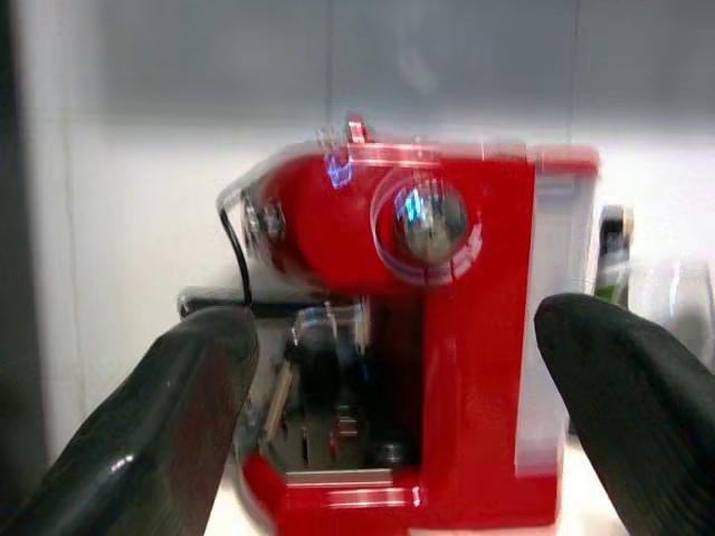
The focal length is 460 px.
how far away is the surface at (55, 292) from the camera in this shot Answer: Maybe 456 millimetres.
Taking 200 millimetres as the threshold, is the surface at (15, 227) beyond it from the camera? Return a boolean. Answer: True
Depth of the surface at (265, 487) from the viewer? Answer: Close to 319 millimetres.
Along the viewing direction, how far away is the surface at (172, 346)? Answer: Looks like 73 millimetres.
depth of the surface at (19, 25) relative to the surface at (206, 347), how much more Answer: Depth difference is 350 millimetres.
